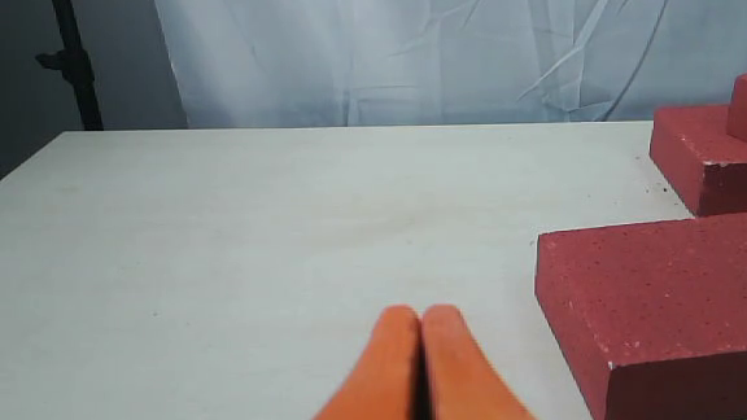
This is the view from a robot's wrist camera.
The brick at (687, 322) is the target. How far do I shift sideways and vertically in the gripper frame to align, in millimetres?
139 millimetres to the right, 109 millimetres down
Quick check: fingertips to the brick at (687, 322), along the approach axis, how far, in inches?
Around 7.2 inches
